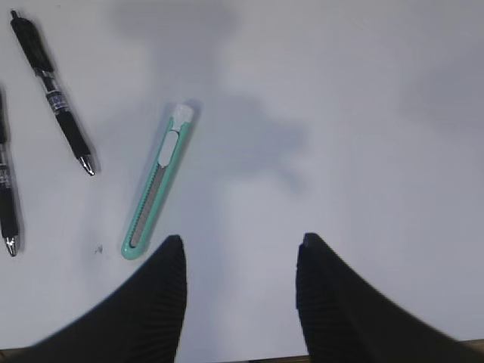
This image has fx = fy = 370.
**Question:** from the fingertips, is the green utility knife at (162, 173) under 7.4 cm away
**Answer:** No

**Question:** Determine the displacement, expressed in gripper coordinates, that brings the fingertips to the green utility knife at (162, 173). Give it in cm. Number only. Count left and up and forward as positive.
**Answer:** (6, -5, 16)

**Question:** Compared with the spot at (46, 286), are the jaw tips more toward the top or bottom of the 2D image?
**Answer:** Top

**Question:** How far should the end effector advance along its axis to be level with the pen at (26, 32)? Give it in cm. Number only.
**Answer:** 22

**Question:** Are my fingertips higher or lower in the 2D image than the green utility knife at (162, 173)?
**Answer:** Lower

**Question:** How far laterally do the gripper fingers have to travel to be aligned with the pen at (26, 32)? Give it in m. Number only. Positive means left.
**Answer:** 0.17

